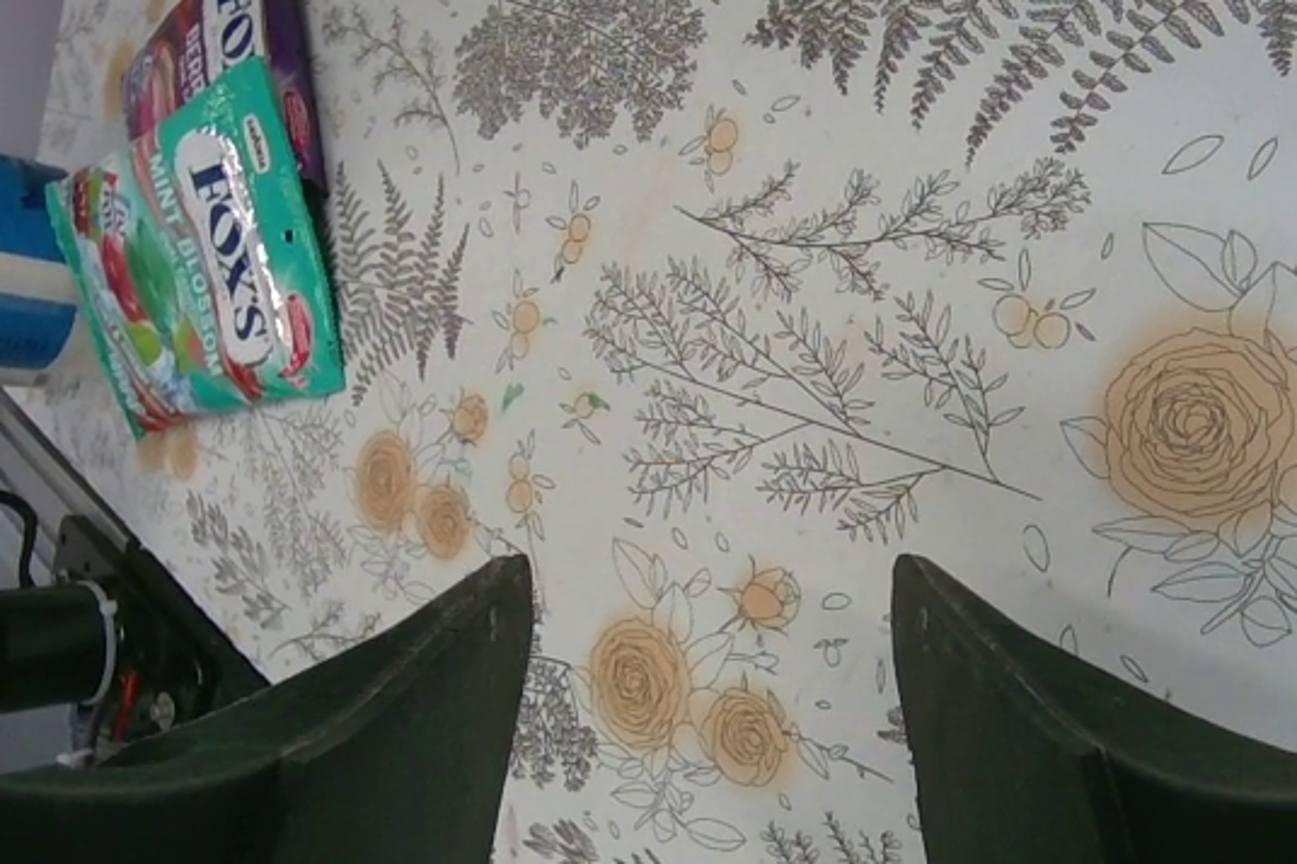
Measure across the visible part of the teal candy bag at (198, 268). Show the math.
True size: about 12.2 cm
Opposite edges: (155, 130), (241, 407)
Size in pixels = sqrt((241 - 155)^2 + (407 - 130)^2) = 290 px
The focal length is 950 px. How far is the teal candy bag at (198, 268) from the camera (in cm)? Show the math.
Distance from the camera = focal length * true size / size in pixels = 950 * 12.2 / 290 = 40.0 cm
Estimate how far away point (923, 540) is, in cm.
23.4
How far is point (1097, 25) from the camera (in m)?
0.212
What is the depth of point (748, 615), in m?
0.264
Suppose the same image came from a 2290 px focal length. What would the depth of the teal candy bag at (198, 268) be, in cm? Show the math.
Distance from the camera = focal length * true size / size in pixels = 2290 * 12.2 / 290 = 96.3 cm
